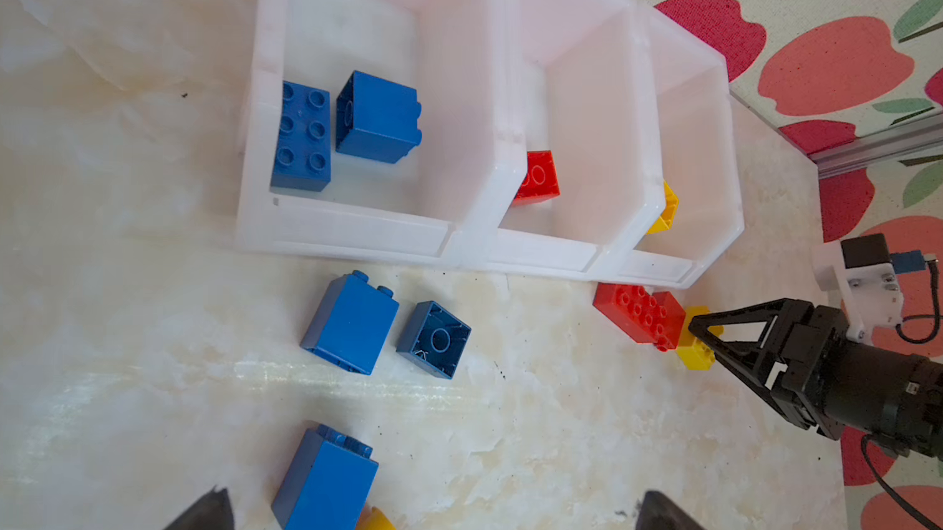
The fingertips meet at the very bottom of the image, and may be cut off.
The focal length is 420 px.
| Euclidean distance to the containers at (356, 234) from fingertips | 0.135 m |
